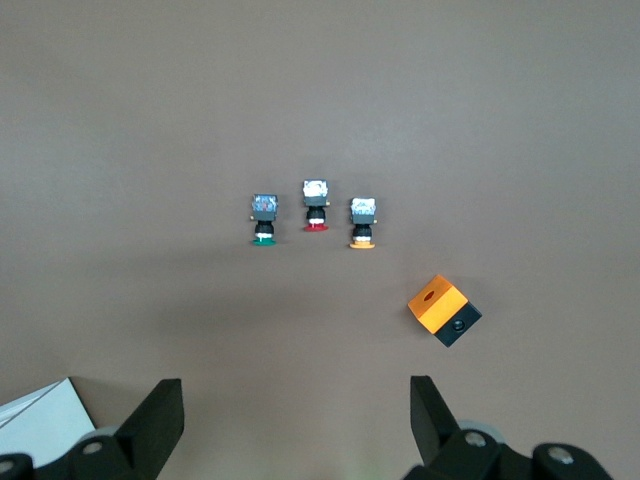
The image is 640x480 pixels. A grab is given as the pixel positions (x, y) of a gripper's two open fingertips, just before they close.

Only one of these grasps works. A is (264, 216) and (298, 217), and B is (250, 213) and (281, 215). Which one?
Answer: B

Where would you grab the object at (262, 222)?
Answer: [[248, 219], [282, 219]]

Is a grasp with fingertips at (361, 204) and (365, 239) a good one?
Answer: No

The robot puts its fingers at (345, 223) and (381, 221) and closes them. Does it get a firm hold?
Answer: Yes

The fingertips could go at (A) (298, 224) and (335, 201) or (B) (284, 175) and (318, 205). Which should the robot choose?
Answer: A

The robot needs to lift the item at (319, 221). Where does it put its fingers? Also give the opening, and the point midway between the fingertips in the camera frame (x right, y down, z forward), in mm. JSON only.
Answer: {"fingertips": [[299, 206], [335, 204]], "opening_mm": 57, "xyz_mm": [-7, -57, 607]}

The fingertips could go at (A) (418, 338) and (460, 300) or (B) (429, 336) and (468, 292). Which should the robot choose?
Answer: B

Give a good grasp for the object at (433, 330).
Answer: [[426, 332], [461, 287]]

